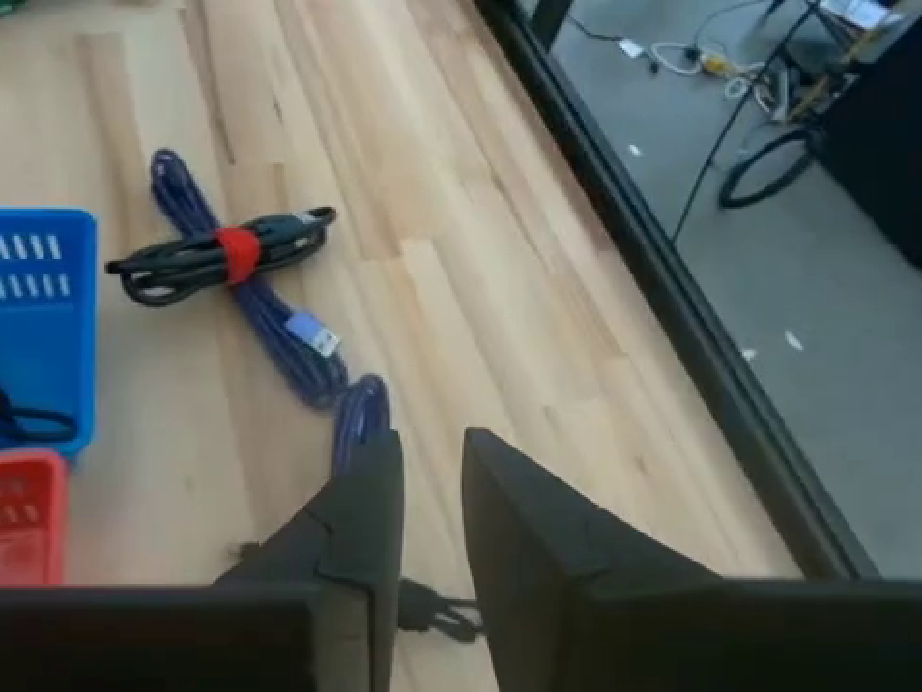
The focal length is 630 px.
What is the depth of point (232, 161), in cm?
38.6
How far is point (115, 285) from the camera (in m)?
0.33
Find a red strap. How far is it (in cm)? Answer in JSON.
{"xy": [242, 248], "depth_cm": 30.9}
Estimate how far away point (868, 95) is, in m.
1.91
